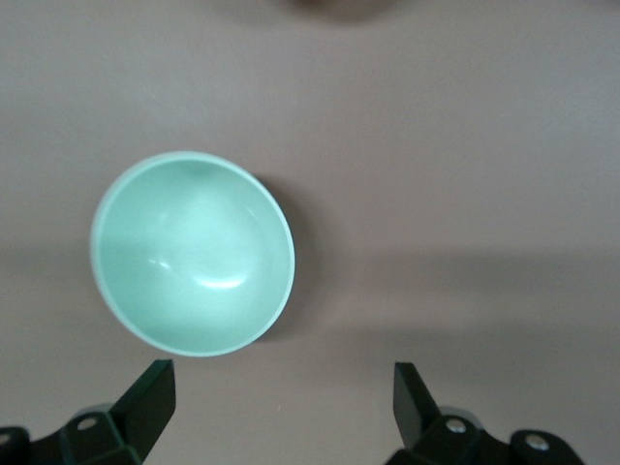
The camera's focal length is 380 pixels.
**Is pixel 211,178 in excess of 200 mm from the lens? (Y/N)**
Y.

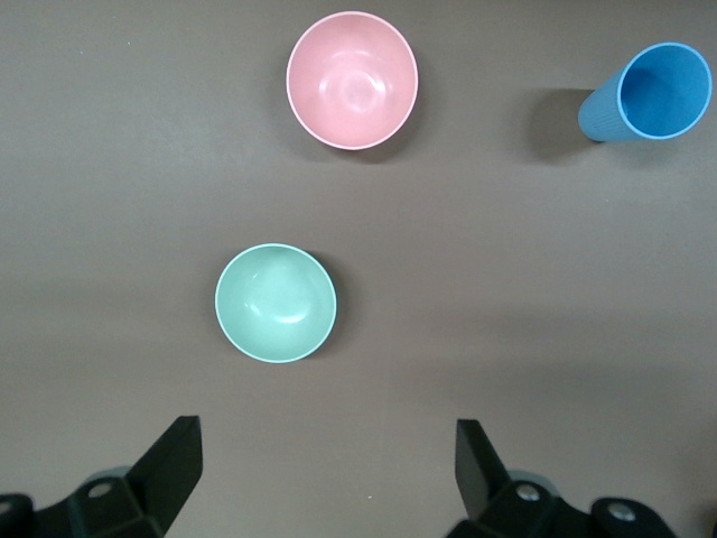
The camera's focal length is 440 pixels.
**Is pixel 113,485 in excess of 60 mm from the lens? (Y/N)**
Y.

